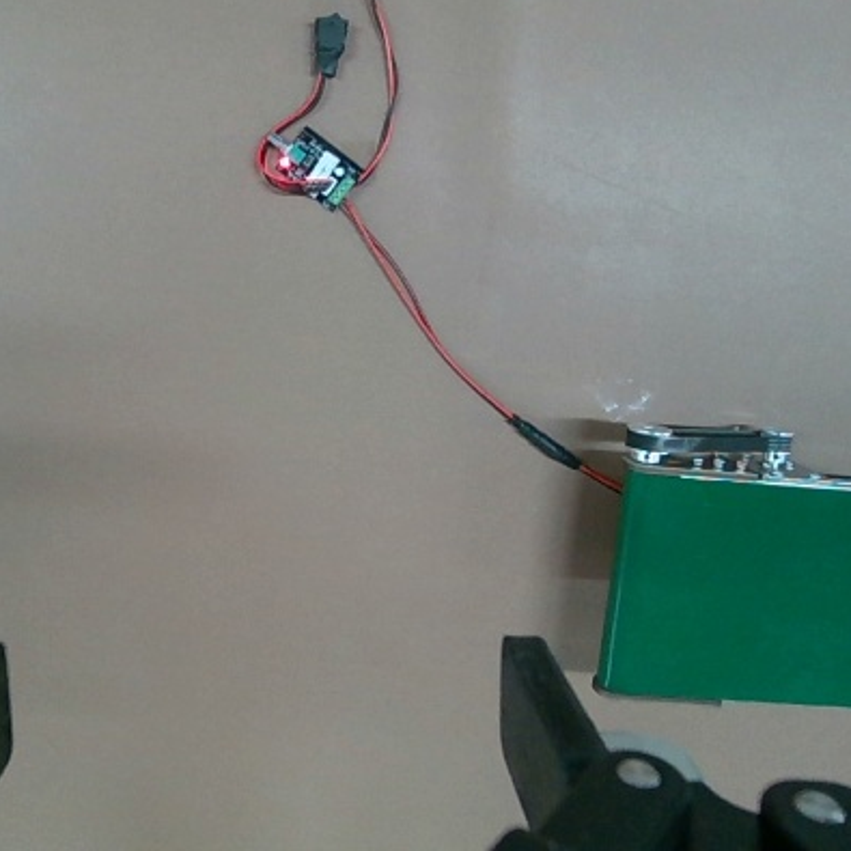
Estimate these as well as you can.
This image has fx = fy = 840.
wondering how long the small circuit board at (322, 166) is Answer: 5.0 centimeters.
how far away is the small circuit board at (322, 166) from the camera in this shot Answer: 55.1 centimeters.
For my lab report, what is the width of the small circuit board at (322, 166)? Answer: 3.4 centimeters.
